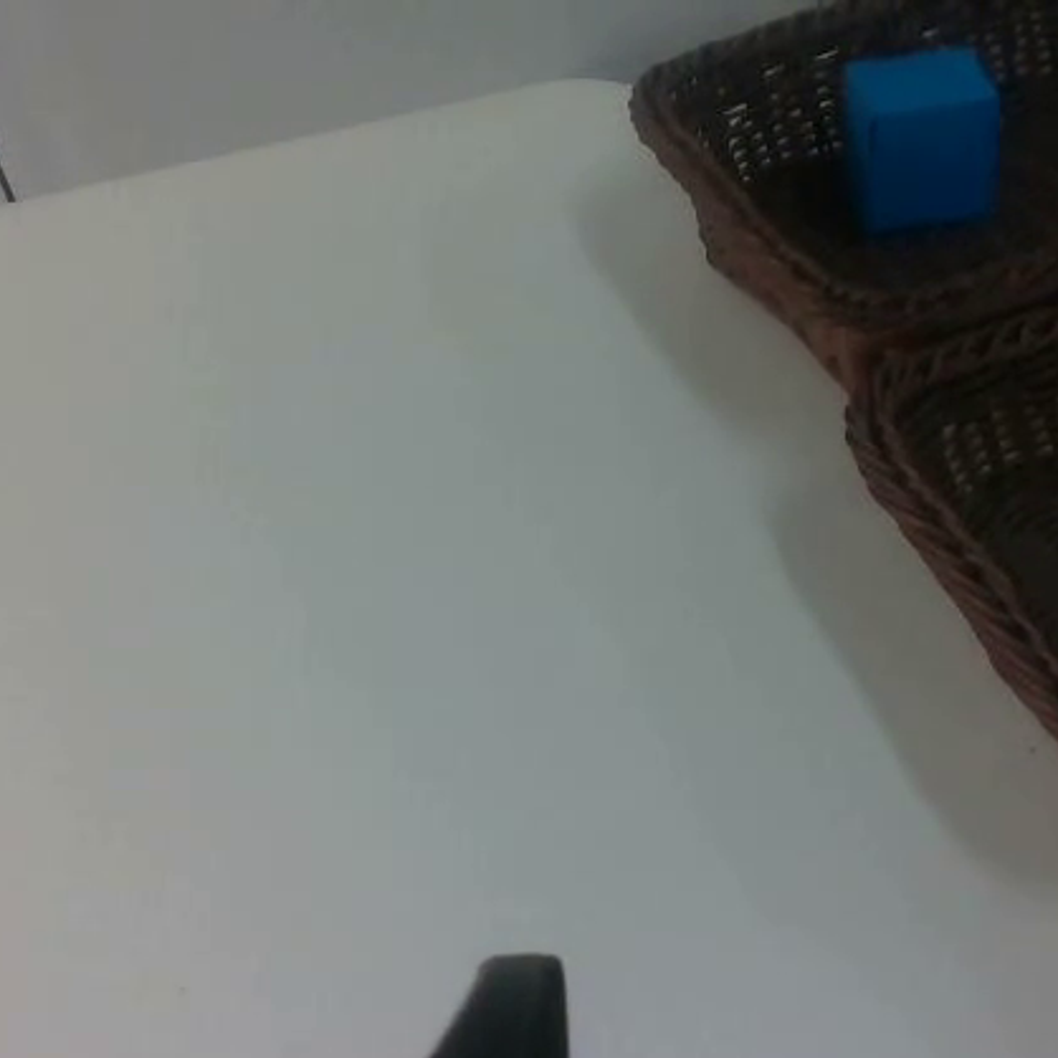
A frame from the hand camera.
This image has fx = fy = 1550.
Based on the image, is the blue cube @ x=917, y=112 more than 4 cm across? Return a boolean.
True
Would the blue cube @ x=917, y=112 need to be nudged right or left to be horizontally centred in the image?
left
